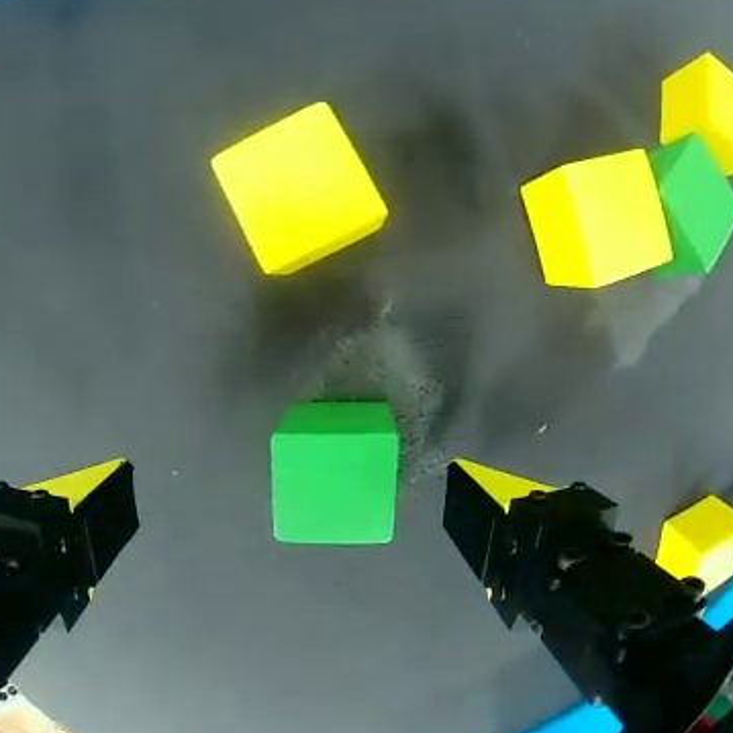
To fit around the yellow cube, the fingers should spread 3.0 cm.
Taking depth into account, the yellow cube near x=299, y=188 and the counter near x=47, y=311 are 10.1 cm apart.
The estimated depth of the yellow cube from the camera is 8.9 cm.
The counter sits 13.1 cm from the camera.
